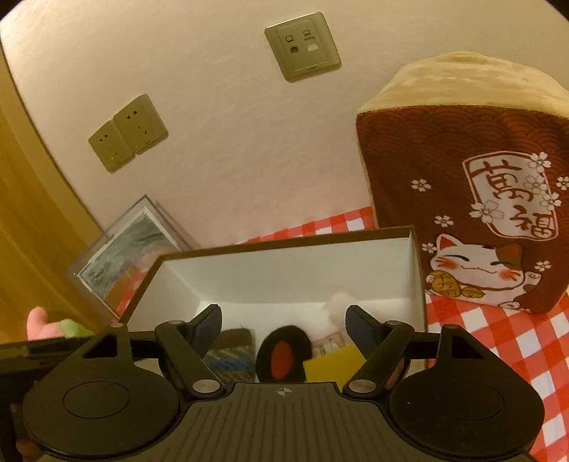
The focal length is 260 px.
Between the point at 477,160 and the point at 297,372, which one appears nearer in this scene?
the point at 477,160

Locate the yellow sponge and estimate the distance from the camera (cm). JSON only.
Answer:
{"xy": [331, 362], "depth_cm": 24.4}

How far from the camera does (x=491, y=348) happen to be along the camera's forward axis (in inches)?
8.09

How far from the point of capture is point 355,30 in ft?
0.887

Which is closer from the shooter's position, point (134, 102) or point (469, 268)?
point (469, 268)

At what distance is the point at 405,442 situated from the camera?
0.037 metres

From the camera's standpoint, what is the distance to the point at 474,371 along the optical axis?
0.174ft

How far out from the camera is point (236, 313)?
1.278 feet

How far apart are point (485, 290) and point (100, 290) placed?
0.582 meters

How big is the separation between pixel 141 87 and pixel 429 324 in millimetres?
543

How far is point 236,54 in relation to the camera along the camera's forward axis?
0.309 metres

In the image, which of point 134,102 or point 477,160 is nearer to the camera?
point 477,160

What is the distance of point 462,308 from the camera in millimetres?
255

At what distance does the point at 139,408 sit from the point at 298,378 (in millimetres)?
260

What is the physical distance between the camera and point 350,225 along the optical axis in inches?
17.15

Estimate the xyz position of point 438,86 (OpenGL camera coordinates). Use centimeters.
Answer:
(12.5, 12.9, -16.0)

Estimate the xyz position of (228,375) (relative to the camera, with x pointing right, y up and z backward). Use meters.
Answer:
(-0.068, -0.160, -0.293)

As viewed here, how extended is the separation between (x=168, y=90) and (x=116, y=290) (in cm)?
36.1
